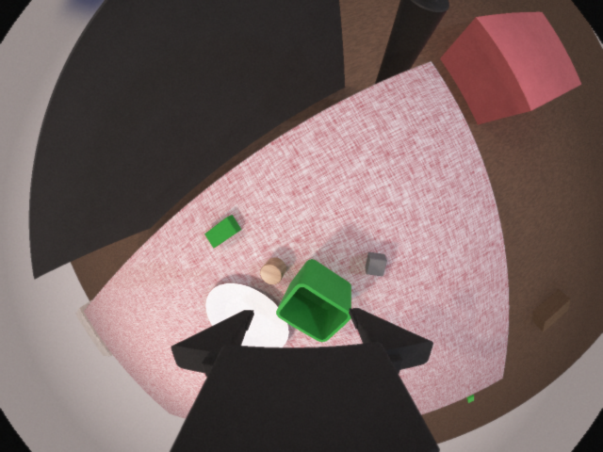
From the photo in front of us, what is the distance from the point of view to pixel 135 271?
501 mm

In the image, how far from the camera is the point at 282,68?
2.005 ft

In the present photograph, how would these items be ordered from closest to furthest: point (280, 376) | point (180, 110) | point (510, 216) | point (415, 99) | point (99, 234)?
point (280, 376), point (415, 99), point (180, 110), point (99, 234), point (510, 216)

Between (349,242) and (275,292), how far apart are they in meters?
0.172

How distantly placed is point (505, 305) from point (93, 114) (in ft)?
3.385

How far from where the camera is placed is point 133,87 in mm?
320

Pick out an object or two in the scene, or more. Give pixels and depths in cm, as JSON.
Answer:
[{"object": "block", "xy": [376, 264], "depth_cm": 32.4}, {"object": "bin", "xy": [313, 307], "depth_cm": 38.0}, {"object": "cylinder", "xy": [273, 270], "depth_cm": 35.9}, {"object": "plate", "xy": [248, 298], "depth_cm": 42.2}]

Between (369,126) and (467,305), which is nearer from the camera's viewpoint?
(369,126)

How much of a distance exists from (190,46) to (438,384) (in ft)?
3.395

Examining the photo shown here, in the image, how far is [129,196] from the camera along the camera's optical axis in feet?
2.668

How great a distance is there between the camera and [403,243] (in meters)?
0.335

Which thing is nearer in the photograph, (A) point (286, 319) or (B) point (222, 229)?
(A) point (286, 319)

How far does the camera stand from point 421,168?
299 mm

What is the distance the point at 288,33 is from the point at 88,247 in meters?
1.518

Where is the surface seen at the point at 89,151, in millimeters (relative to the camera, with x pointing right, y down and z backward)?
(-587, -208, -378)

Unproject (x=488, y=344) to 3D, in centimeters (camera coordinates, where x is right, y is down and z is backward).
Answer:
(46.5, 29.4, -34.5)

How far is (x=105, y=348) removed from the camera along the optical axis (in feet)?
4.195

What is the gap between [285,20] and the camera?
0.376 metres
